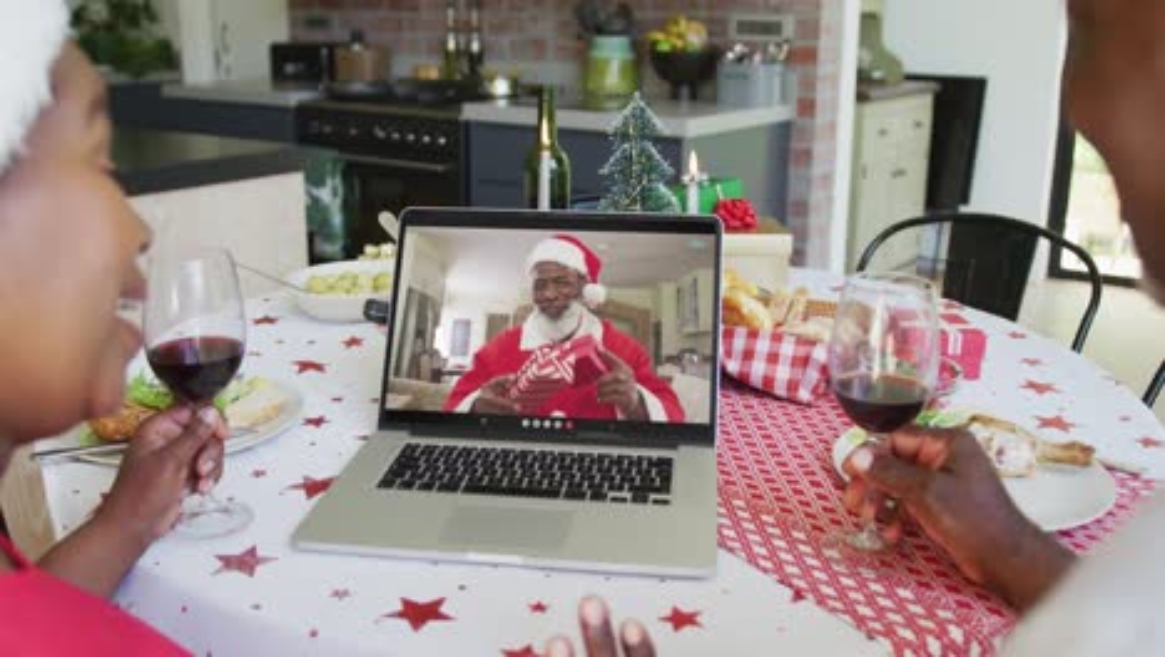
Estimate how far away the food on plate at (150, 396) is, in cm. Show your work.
Edge pixels: (90, 424), (279, 414)
True size: about 22.4 cm
Size in pixels = sqrt((279 - 90)^2 + (424 - 414)^2) = 189 px
Focal length: about 1110 px
Distance = focal length * true size / size in pixels = 1110 * 22.4 / 189 = 131.6 cm
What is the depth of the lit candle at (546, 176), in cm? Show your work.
Edge pixels: (548, 150), (541, 210)
True size: about 9.5 cm
Size in pixels = sqrt((548 - 541)^2 + (210 - 150)^2) = 60 px
Distance = focal length * true size / size in pixels = 1110 * 9.5 / 60 = 175.8 cm
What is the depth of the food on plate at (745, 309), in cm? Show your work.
Edge pixels: (723, 316), (771, 316)
True size: about 6.5 cm
Size in pixels = 771 - 723 = 48 px
Distance = focal length * true size / size in pixels = 1110 * 6.5 / 48 = 150.3 cm
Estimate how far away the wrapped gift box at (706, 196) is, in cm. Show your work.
Edge pixels: (677, 200), (744, 187)
True size: about 11.1 cm
Size in pixels = sqrt((744 - 677)^2 + (200 - 187)^2) = 68 px
Distance = focal length * true size / size in pixels = 1110 * 11.1 / 68 = 181.2 cm
